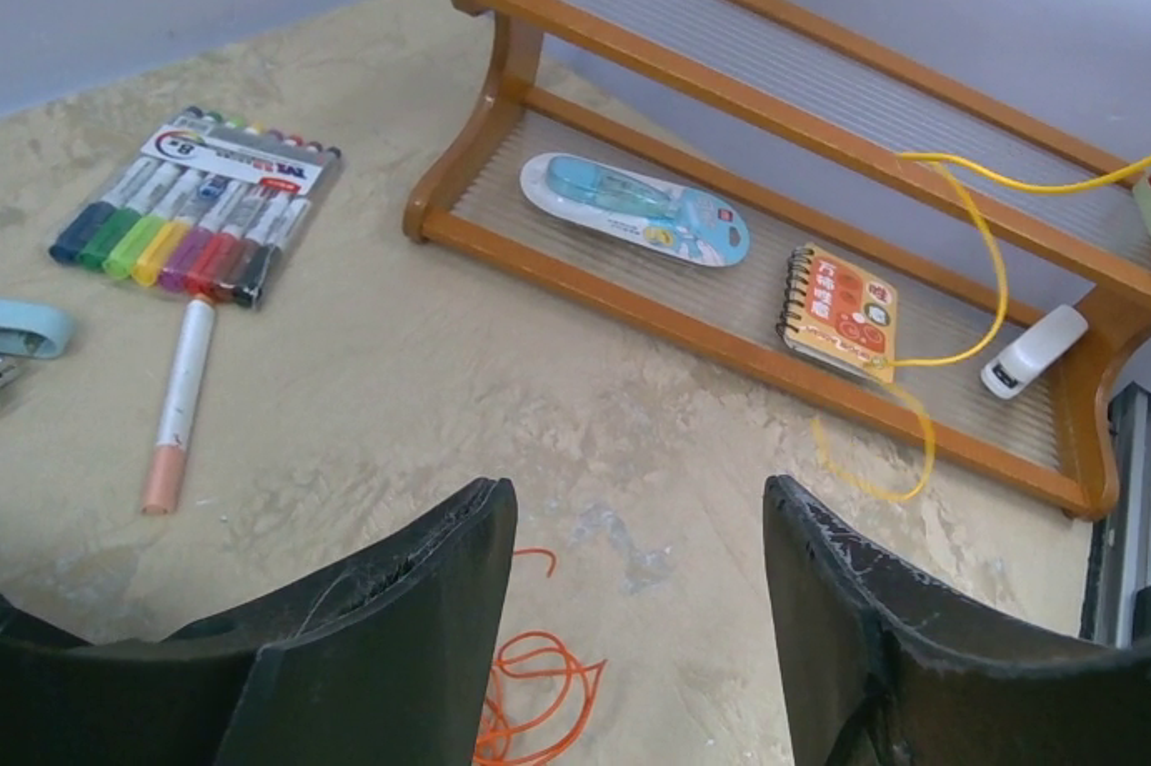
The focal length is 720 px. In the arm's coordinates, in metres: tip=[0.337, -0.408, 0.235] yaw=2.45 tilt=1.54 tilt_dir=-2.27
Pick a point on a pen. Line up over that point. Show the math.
Pen: at (194, 340)
Going straight down, the gripper lands at: (508, 748)
Offset right in the picture ≈ -0.186 m
Offset up in the picture ≈ 0.170 m
Picture right, in the arm's axes = (cos(yaw), sin(yaw)) = (cos(2.45), sin(2.45)) = (-0.770, 0.638)
Picture up, in the arm's axes = (-sin(yaw), cos(yaw)) = (-0.638, -0.770)
Move = offset right · picture right + offset up · picture up = -0.186 · (-0.770, 0.638) + 0.170 · (-0.638, -0.770) = (0.035, -0.250) m
Goal = tip + move = (0.337, -0.408) + (0.035, -0.250) = (0.372, -0.658) m
Length of the move = √(0.035² + (-0.250)²) = 0.252 m
Lined up to begin with (within 0.02 m)? 0.252 ≥ 0.02, so no
